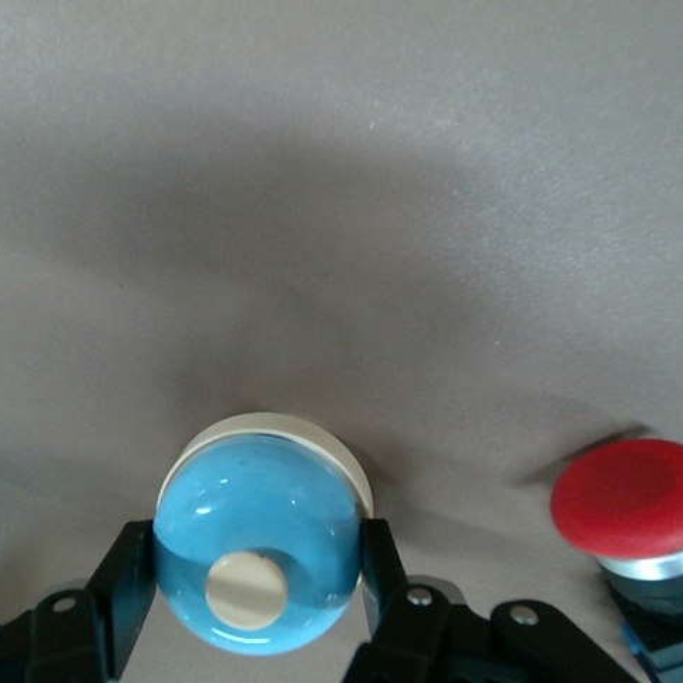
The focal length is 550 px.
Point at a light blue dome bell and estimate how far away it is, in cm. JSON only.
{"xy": [265, 498], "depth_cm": 13.5}
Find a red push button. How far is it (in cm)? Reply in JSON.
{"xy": [638, 498], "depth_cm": 12.5}
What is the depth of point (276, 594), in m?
0.128
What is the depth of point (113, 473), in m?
0.172
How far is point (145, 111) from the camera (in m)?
0.144
